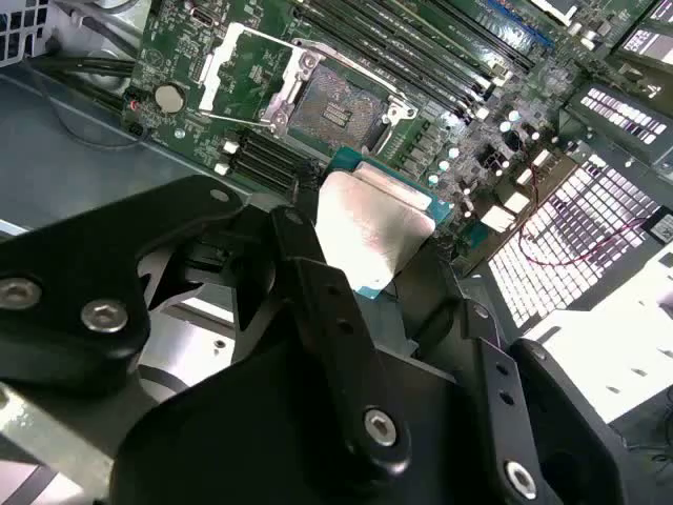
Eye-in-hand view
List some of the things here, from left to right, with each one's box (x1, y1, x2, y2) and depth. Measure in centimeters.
- green motherboard: [123, 0, 652, 204]; 30.2 cm
- black RAM slot: [233, 159, 291, 194]; 33.8 cm
- black RAM slot: [242, 148, 294, 184]; 34.1 cm
- black RAM slot: [243, 144, 300, 178]; 33.8 cm
- black RAM slot: [244, 130, 306, 167]; 32.2 cm
- black RAM slot: [300, 5, 464, 114]; 28.7 cm
- black RAM slot: [313, 0, 474, 104]; 27.7 cm
- black RAM slot: [344, 0, 490, 94]; 27.9 cm
- black RAM slot: [370, 0, 492, 76]; 27.4 cm
- black RAM slot: [426, 0, 534, 72]; 28.1 cm

